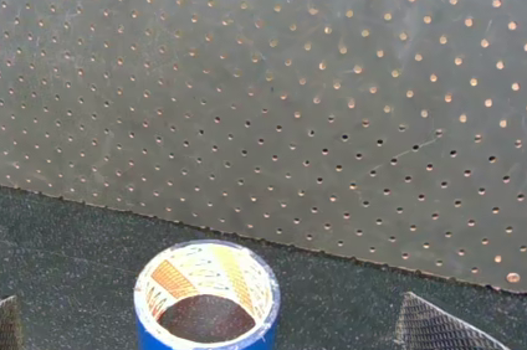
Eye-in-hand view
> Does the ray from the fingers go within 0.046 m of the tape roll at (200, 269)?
No.
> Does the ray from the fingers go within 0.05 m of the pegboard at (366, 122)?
No.
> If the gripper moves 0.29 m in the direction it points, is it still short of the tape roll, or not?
No.
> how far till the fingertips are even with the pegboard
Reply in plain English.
Approx. 0.224 m.
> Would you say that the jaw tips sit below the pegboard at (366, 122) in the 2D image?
Yes.
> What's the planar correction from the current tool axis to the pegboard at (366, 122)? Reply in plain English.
To center the pegboard at (366, 122) on the tool axis, the gripper moves 0.115 m to the right and 0.037 m down.
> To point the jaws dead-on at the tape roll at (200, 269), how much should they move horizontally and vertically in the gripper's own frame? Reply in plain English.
Go 0.009 m to the left and 0.111 m down.
